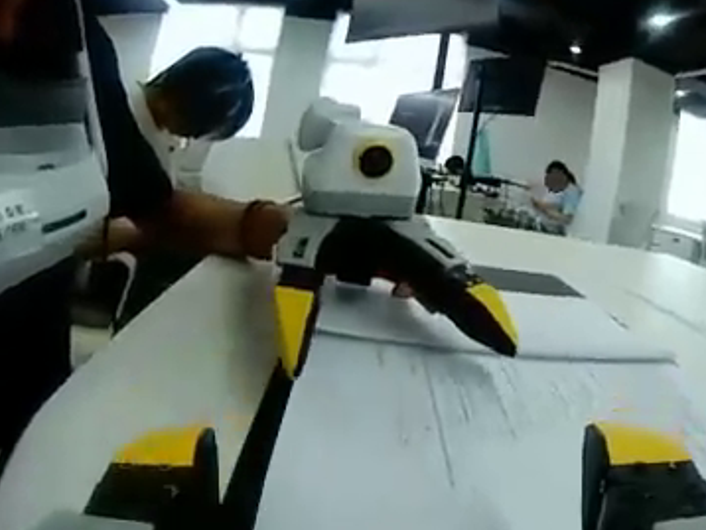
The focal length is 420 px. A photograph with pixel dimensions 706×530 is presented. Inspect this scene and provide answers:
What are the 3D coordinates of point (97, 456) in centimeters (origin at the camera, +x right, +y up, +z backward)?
(-10.8, -8.0, -13.6)

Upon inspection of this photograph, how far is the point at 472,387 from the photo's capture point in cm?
22.6

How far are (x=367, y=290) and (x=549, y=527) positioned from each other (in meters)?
0.273

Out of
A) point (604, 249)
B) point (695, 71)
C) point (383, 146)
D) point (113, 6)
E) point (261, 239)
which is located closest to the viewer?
point (383, 146)

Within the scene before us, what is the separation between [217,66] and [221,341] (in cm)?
85.7

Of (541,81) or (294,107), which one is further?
(294,107)

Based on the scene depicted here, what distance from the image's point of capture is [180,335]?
257 millimetres

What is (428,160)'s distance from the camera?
3.702 feet

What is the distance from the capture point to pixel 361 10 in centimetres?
124.5

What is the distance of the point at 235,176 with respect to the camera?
4747mm

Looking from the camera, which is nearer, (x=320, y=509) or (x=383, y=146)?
(x=320, y=509)

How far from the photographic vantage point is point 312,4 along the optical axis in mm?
4274

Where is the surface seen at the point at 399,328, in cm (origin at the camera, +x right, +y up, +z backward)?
(3.3, -4.6, -30.3)

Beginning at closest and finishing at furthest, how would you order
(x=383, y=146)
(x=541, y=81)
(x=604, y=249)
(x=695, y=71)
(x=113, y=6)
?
1. (x=383, y=146)
2. (x=604, y=249)
3. (x=541, y=81)
4. (x=695, y=71)
5. (x=113, y=6)

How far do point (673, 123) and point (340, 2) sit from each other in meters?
4.416

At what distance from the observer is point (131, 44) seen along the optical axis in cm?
434.1

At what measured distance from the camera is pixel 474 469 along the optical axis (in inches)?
6.26

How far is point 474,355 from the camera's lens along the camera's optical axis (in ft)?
0.875

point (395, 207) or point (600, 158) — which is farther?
point (600, 158)

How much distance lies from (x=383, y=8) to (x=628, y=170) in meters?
3.793

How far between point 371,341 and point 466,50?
4.992 m

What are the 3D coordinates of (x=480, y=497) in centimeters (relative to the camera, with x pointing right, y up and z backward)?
(4.8, -9.4, -14.3)

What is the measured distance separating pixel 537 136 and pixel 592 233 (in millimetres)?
1431
